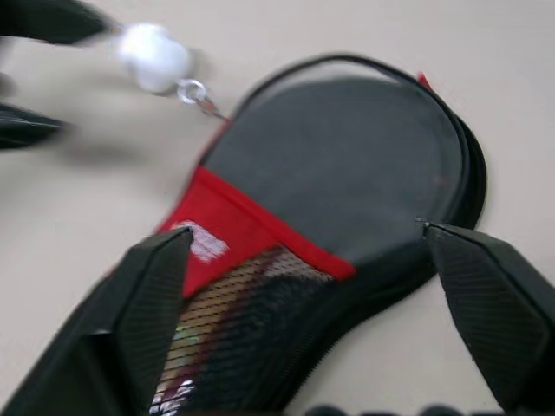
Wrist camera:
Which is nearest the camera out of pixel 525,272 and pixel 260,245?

pixel 525,272

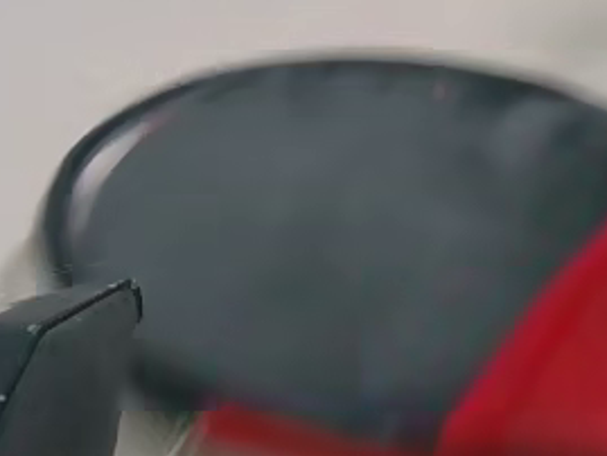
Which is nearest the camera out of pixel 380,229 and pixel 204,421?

pixel 204,421

